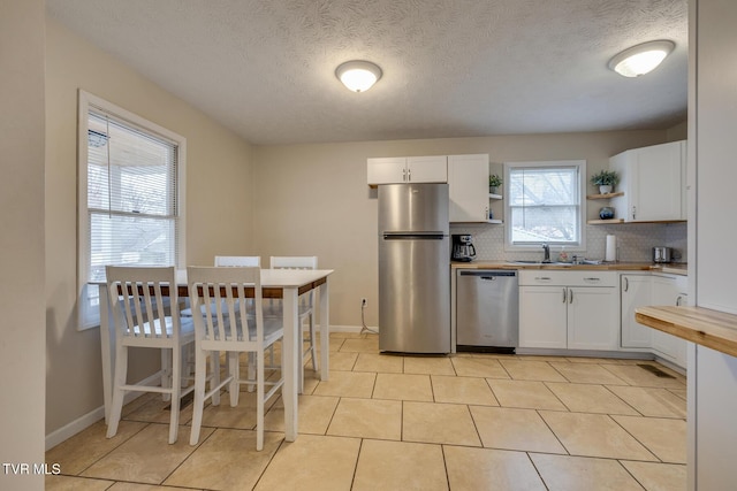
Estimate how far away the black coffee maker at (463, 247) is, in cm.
371.7
